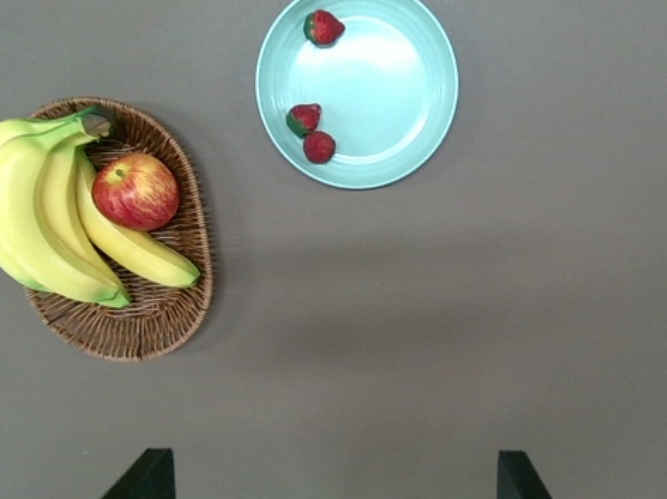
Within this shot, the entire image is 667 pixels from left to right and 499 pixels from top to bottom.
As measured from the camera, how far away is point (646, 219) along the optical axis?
0.57 metres

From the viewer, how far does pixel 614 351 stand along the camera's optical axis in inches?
23.84

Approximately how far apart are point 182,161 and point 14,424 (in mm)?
401

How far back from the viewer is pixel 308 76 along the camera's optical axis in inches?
21.68

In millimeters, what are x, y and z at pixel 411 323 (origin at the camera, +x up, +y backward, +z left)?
(-84, -614, -88)

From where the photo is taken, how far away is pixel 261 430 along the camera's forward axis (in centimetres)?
65.9

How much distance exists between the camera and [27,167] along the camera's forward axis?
1.599 ft

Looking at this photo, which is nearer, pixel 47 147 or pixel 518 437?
pixel 47 147

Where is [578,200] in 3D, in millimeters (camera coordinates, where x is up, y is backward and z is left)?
(52, -568, -263)

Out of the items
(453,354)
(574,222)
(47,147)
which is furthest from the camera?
(453,354)

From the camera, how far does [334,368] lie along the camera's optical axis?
633 mm

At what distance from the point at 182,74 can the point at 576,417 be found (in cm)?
58.5

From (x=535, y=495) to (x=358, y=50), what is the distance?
0.49m

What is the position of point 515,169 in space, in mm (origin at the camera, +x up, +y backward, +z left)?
(84, -565, -192)

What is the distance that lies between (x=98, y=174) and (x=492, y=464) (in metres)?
0.56

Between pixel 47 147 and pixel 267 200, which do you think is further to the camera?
pixel 267 200

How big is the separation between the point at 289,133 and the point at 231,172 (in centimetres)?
7.8

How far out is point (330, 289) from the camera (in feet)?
2.00

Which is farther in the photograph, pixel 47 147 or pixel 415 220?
pixel 415 220

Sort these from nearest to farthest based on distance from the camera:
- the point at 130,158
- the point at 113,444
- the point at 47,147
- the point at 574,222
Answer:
the point at 47,147, the point at 130,158, the point at 574,222, the point at 113,444

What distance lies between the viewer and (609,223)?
571mm

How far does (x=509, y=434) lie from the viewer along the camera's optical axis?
63.9 centimetres

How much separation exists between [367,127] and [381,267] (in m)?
0.15
